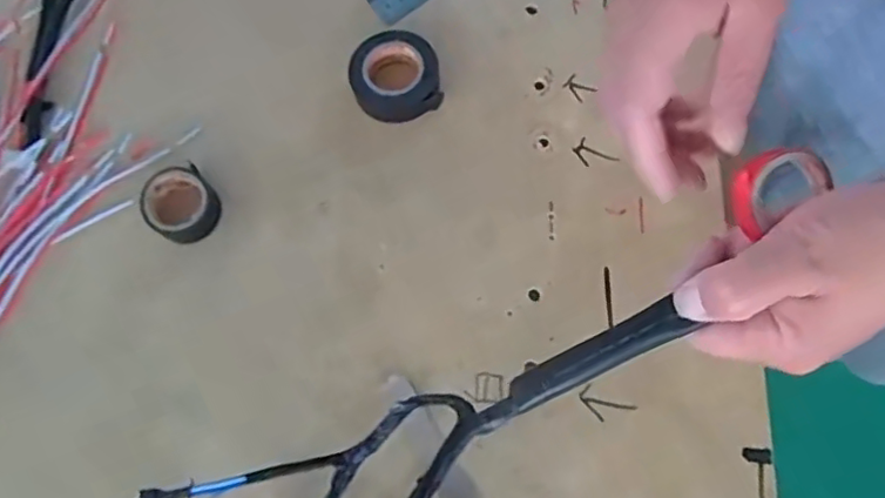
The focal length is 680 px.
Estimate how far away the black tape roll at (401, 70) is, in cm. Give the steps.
Edges: (348, 76), (439, 76)
Real size ≈ 5.7 cm
Size in pixels = 439 − 348 = 91 px
Distance from the camera = focal length × real size / size in pixels = 680 × 5.7 / 91 = 42.6 cm
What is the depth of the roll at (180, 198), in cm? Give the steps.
Edges: (154, 174), (205, 237)
Real size ≈ 4.9 cm
Size in pixels = √((205 − 154)² + (237 − 174)²) = 81 px
Distance from the camera = focal length × real size / size in pixels = 680 × 4.9 / 81 = 41.1 cm
